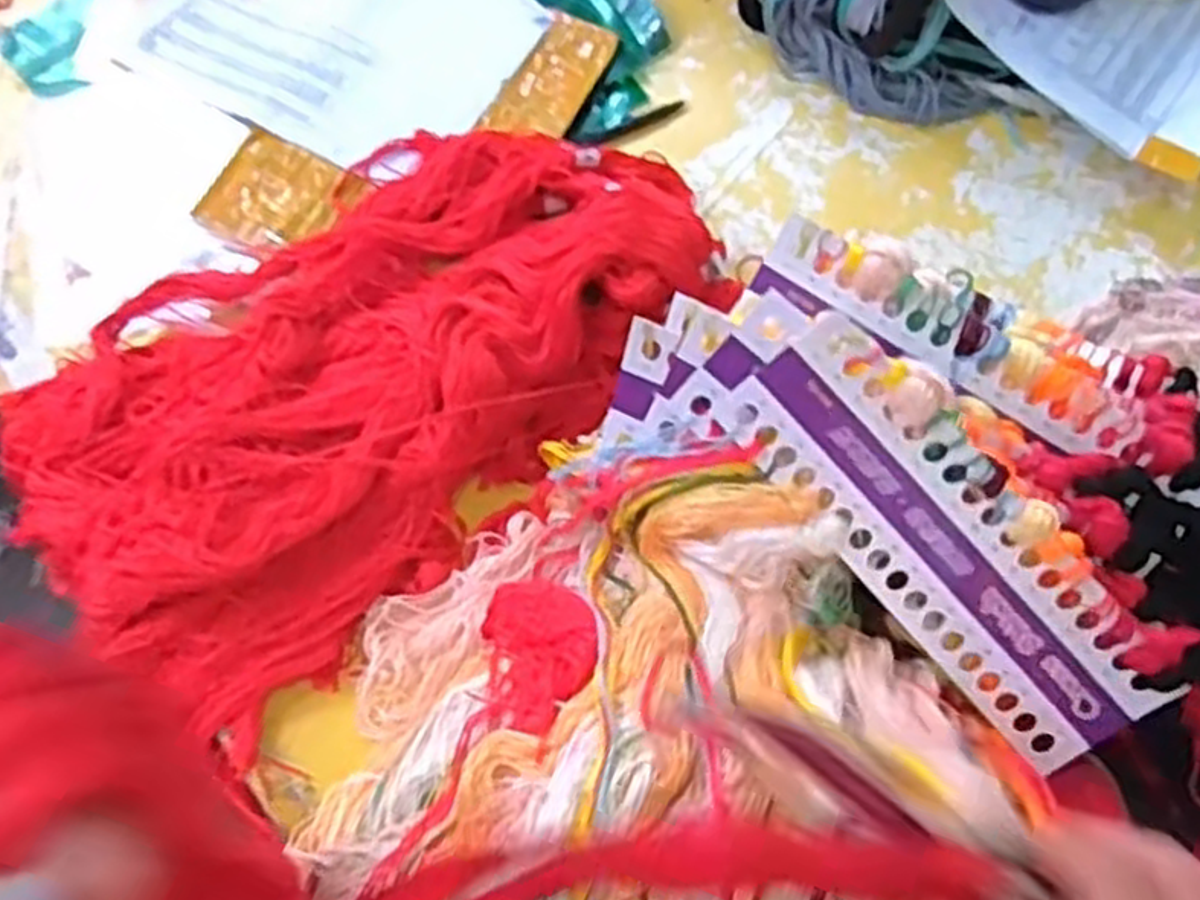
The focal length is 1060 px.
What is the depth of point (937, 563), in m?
0.49
